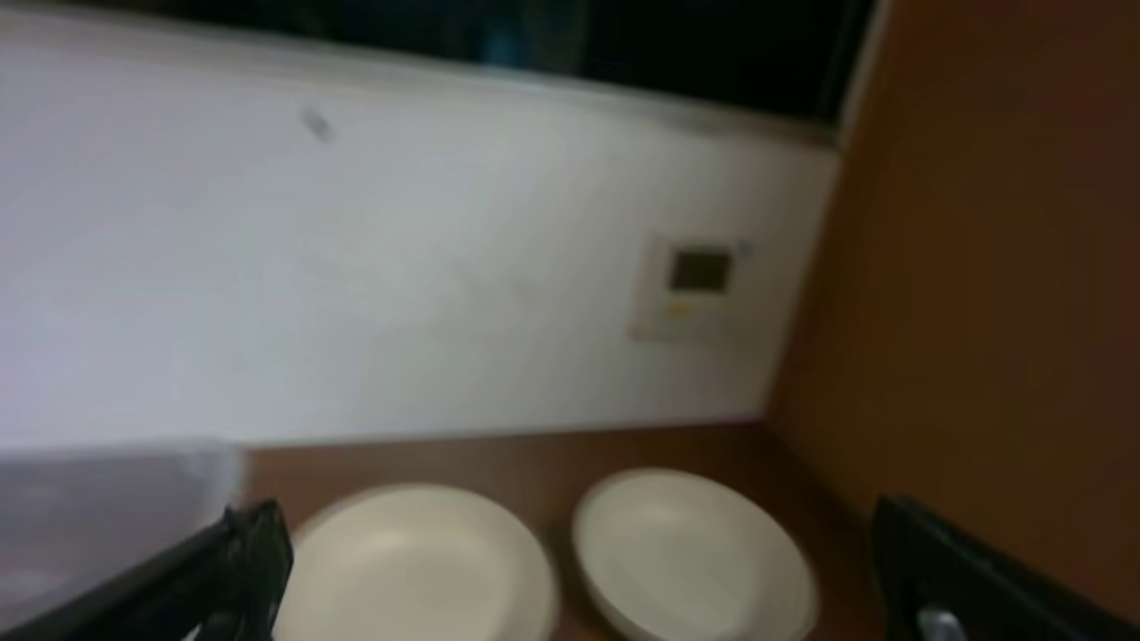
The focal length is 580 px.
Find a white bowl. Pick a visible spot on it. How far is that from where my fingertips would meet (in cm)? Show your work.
Where the fingertips would meet: at (563, 530), depth ≈ 9.5 cm
White bowl: at (695, 567), depth ≈ 53.4 cm
Forward = object depth − fingertip depth = 53.4 − 9.5 = 43.9 cm
Right of the fingertips ≈ 12.2 cm
Down from the fingertips ≈ 19.6 cm
Total distance = √(forward² + right² + down²) = √(43.9² + 12.2² + 19.6²) = 49.6 cm
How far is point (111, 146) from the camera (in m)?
0.451
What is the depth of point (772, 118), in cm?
61.2
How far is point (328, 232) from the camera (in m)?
0.529
